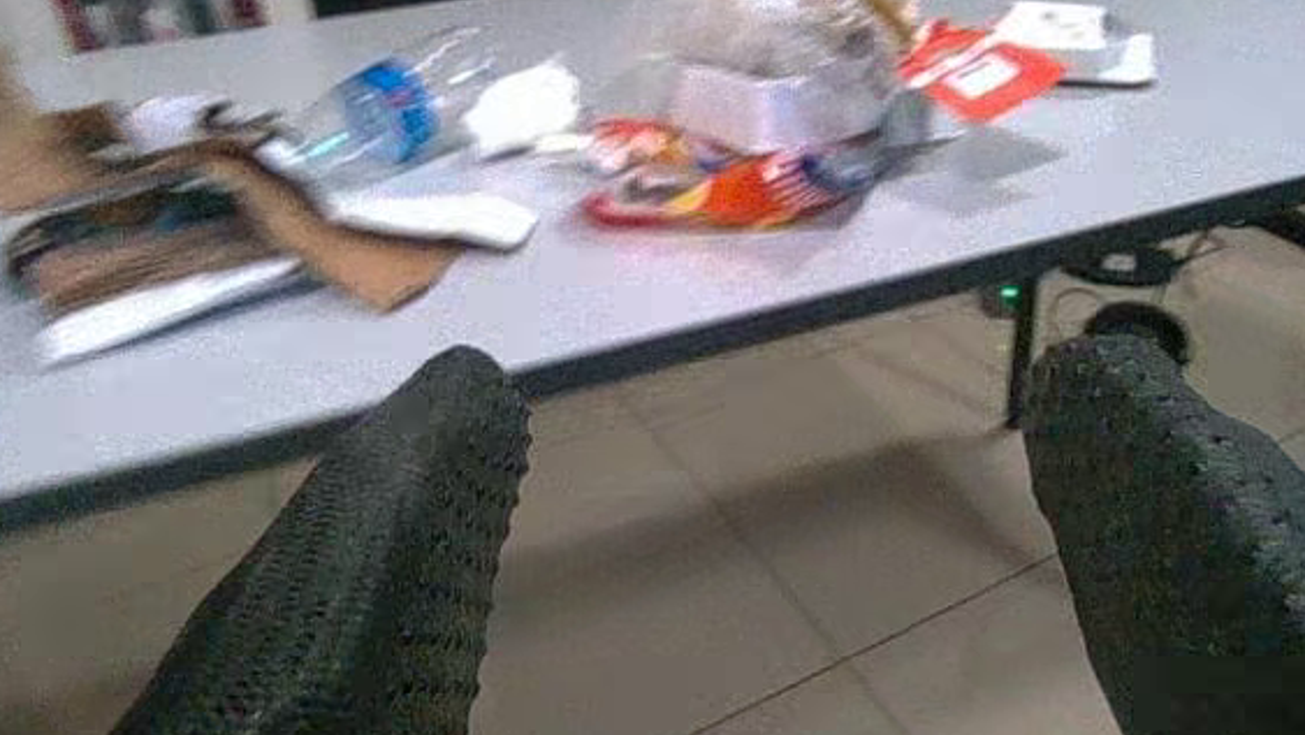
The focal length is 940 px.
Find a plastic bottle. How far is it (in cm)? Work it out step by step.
Position in the image: (392, 114)
Edges: (370, 65), (418, 163)
Size in pixels = sqrt((418 - 370)^2 + (163 - 65)^2) = 109 px
Physical size ≈ 5.6 cm
Depth = focal length * physical size / size in pixels = 940 * 5.6 / 109 = 48.3 cm
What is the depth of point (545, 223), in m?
0.442
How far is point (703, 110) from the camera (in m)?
0.437
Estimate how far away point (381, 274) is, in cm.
38.8
